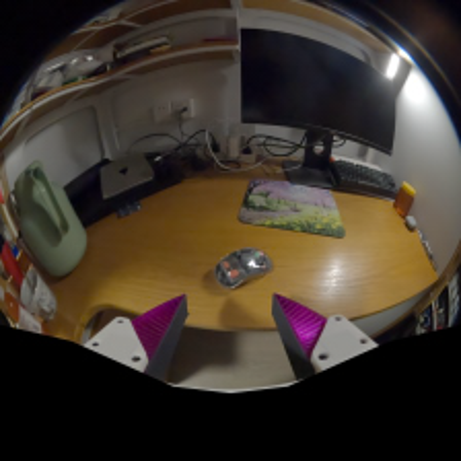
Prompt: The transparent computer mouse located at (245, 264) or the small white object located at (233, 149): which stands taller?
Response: The small white object.

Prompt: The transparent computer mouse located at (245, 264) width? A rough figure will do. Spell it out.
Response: Five centimetres.

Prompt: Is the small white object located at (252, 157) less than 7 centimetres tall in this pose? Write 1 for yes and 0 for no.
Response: 1

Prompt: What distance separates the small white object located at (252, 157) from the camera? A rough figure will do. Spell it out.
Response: Sixty-four centimetres.

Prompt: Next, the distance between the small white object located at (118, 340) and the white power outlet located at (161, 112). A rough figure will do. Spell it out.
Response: Eighty centimetres.

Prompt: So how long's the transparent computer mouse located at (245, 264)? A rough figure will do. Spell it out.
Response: Nine centimetres.

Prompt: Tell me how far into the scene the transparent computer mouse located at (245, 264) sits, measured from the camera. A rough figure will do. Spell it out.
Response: Twenty-nine centimetres.

